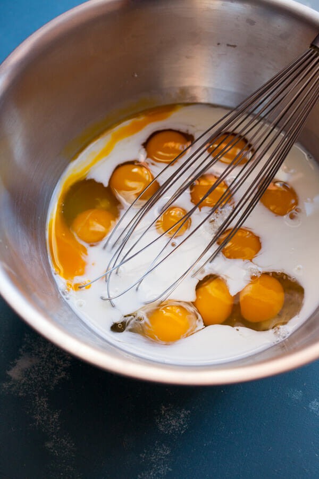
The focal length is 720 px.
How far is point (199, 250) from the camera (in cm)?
59.4
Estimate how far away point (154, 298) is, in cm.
57.5
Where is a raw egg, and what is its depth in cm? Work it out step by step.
Position in the image: (87, 199)
Edge pixels: (60, 201), (115, 197)
Size in pixels = sqrt((115 - 60)**2 + (201 - 197)**2) = 55 px
True size ~ 4.7 cm
Depth = focal length * true size / size in pixels = 720 * 4.7 / 55 = 61.5 cm
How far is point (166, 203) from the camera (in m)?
0.609
